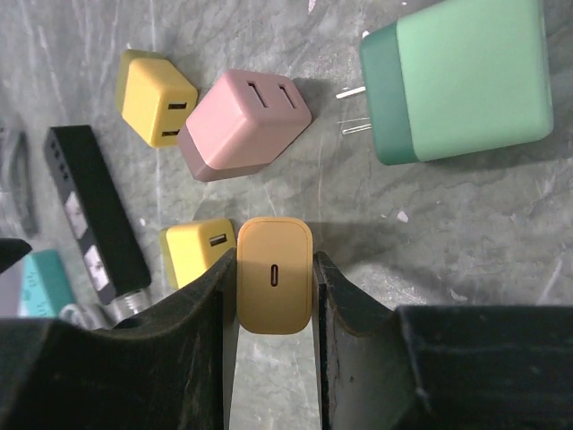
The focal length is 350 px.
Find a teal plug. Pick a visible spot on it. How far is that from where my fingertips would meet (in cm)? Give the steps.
Where the fingertips would meet: at (285, 252), depth ~ 14.9 cm
Teal plug: at (457, 73), depth ~ 9.0 cm
Forward = object depth - fingertip depth = 9.0 - 14.9 = -5.9 cm
Right of the fingertips ~ 4.5 cm
Down from the fingertips ~ -5.3 cm
Total distance = sqrt(forward**2 + right**2 + down**2) = sqrt((-5.9)**2 + 4.5**2 + (-5.3)**2) = 9.1 cm
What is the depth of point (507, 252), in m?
0.116
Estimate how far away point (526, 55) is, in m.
0.081
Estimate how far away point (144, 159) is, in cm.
26.3
